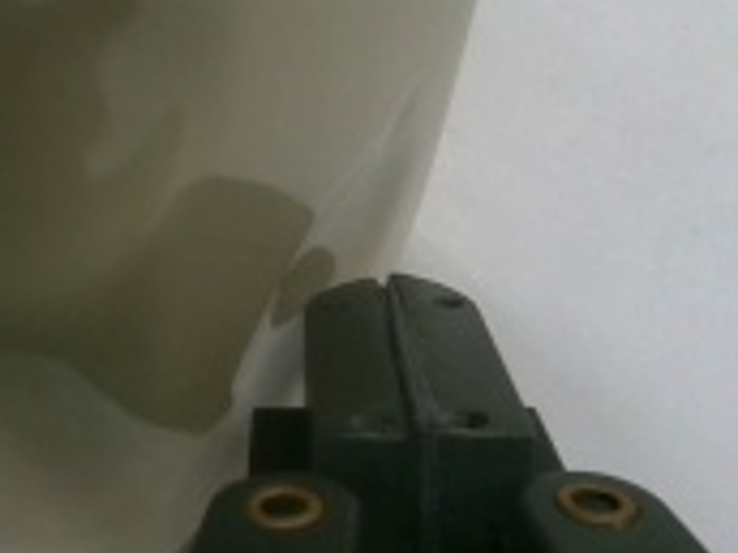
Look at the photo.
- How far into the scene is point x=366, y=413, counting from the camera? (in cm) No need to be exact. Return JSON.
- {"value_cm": 8}
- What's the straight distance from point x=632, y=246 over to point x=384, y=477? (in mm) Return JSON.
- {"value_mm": 85}
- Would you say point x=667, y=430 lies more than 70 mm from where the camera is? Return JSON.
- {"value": true}
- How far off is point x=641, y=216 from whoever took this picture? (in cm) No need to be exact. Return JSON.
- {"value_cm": 15}
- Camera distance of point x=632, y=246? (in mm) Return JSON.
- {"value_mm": 149}
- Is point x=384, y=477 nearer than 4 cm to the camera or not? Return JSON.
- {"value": false}
